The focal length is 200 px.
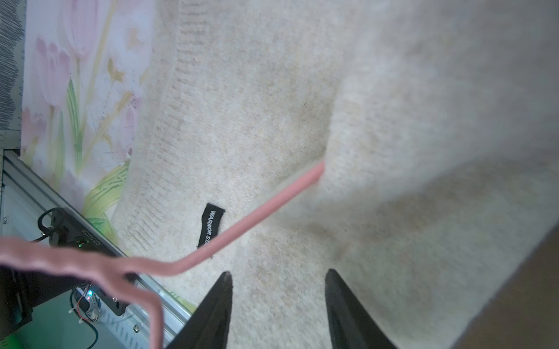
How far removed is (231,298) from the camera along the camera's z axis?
9.4 centimetres

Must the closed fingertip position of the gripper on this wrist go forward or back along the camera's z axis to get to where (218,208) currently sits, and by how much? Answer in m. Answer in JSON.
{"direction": "forward", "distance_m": 0.082}

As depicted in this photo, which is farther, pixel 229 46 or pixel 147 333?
pixel 147 333

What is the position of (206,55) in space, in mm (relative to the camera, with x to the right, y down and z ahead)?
(-60, -92, 166)

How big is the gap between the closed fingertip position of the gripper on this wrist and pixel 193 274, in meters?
0.140

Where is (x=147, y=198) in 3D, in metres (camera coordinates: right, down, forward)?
(-0.139, 0.028, 0.210)

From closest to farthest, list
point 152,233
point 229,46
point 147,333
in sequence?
point 229,46, point 152,233, point 147,333

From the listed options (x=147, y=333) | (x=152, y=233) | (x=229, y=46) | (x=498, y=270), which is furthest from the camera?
(x=147, y=333)

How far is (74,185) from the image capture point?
1.040ft

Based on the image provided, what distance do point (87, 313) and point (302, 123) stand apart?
0.431m

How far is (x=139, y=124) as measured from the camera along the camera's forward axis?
211 millimetres

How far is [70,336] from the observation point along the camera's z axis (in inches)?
13.16

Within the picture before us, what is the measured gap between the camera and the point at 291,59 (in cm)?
14.2

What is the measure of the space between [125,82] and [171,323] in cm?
30.2

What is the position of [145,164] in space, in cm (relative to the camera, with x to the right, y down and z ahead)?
(-14.1, -0.6, 20.9)

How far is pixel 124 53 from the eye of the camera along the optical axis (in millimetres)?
247

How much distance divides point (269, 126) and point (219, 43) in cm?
7.8

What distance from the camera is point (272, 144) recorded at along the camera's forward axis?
153 mm

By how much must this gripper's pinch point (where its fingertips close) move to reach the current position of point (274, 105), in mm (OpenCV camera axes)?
(-3, -98, 55)

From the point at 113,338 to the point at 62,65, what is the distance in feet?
1.300

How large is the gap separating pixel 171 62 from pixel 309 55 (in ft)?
0.428

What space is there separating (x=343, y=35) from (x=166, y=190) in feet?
0.655

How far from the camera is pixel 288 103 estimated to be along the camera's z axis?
0.145m

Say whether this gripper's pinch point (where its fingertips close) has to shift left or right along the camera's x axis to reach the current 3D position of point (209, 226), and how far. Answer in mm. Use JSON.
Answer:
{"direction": "left", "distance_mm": 63}

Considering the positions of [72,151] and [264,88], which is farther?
[72,151]

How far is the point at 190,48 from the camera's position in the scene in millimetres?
172
